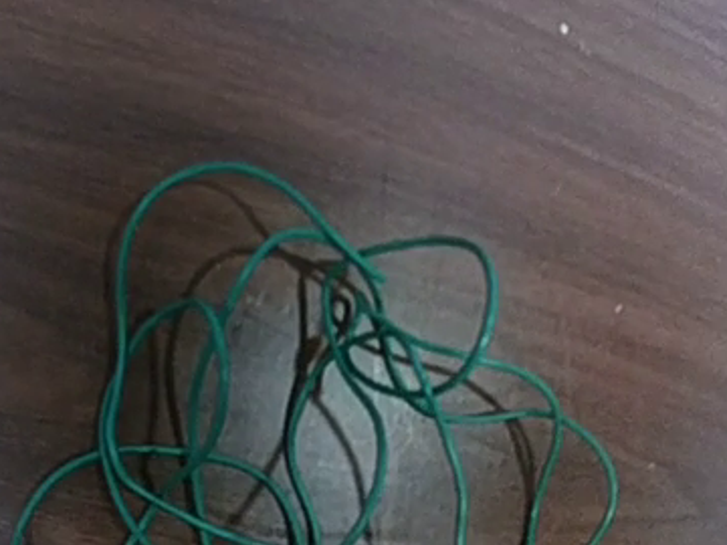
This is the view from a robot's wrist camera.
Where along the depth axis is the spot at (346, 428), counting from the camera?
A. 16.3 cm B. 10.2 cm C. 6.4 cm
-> A
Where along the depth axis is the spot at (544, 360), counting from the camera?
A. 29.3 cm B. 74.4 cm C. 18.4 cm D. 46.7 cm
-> C
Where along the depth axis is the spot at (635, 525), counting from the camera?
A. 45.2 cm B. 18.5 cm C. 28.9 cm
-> B
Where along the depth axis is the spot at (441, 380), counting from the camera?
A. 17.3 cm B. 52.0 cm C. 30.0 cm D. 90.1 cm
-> A
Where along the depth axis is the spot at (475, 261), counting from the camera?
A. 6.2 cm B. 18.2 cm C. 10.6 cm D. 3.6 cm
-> B
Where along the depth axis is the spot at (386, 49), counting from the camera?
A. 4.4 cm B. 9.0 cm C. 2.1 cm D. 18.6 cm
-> D
